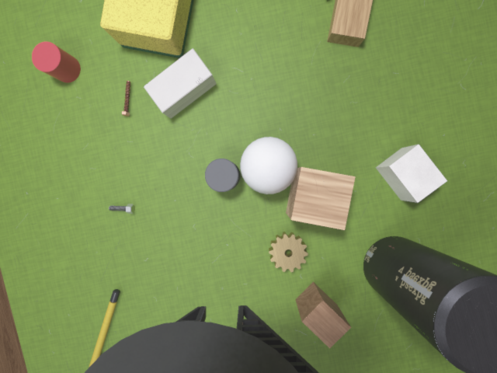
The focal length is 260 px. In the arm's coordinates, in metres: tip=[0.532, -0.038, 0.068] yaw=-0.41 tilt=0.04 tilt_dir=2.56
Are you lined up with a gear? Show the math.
Gear: at (290, 257)
Going straight down, the gripper lands at: (241, 242)
Gap right in the picture ≈ 0.053 m
Gap up in the picture ≈ -0.013 m
Picture right, in the arm's axes = (cos(yaw), sin(yaw)) = (cos(-0.41), sin(-0.41)) = (0.917, -0.399)
Picture up, in the arm's axes = (-sin(yaw), cos(yaw)) = (0.399, 0.917)
Move = gap right × picture right + gap up × picture up = 0.053 × (0.917, -0.399) + (-0.013) × (0.399, 0.917) = (0.043, -0.033) m
Goal = tip + move = (0.532, -0.038) + (0.043, -0.033) = (0.575, -0.071) m
Length of the move = √(0.043² + (-0.033)²) = 0.054 m
Lined up (within 0.02 m)? 0.054 ≥ 0.02, so no
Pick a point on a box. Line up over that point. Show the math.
Box: at (180, 84)
Going straight down, the gripper lands at: (241, 242)
Gap right in the picture ≈ -0.056 m
Gap up in the picture ≈ 0.170 m
Picture right, in the arm's axes = (cos(yaw), sin(yaw)) = (cos(-0.41), sin(-0.41)) = (0.917, -0.399)
Picture up, in the arm's axes = (-sin(yaw), cos(yaw)) = (0.399, 0.917)
Move = gap right × picture right + gap up × picture up = -0.056 × (0.917, -0.399) + 0.170 × (0.399, 0.917) = (0.016, 0.178) m
Goal = tip + move = (0.532, -0.038) + (0.016, 0.178) = (0.548, 0.140) m
Length of the move = √(0.016² + 0.178²) = 0.179 m
Lined up before the move (within 0.02 m)? 0.179 ≥ 0.02, so no
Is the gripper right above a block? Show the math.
Block: at (320, 197)
Going straight down, the gripper lands at: (241, 242)
Gap right in the picture ≈ 0.077 m
Gap up in the picture ≈ 0.053 m
Picture right, in the arm's axes = (cos(yaw), sin(yaw)) = (cos(-0.41), sin(-0.41)) = (0.917, -0.399)
Picture up, in the arm's axes = (-sin(yaw), cos(yaw)) = (0.399, 0.917)
Move = gap right × picture right + gap up × picture up = 0.077 × (0.917, -0.399) + 0.053 × (0.399, 0.917) = (0.092, 0.018) m
Goal = tip + move = (0.532, -0.038) + (0.092, 0.018) = (0.624, -0.020) m
Length of the move = √(0.092² + 0.018²) = 0.094 m
Lined up (within 0.02 m)? 0.094 ≥ 0.02, so no
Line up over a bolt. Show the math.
Bolt: at (123, 208)
Going straight down, the gripper lands at: (241, 242)
Gap right in the picture ≈ -0.131 m
Gap up in the picture ≈ 0.042 m
Picture right, in the arm's axes = (cos(yaw), sin(yaw)) = (cos(-0.41), sin(-0.41)) = (0.917, -0.399)
Picture up, in the arm's axes = (-sin(yaw), cos(yaw)) = (0.399, 0.917)
Move = gap right × picture right + gap up × picture up = -0.131 × (0.917, -0.399) + 0.042 × (0.399, 0.917) = (-0.103, 0.091) m
Goal = tip + move = (0.532, -0.038) + (-0.103, 0.091) = (0.429, 0.053) m
Length of the move = √((-0.103)² + 0.091²) = 0.137 m
Lined up before the move (within 0.02 m)? 0.137 ≥ 0.02, so no
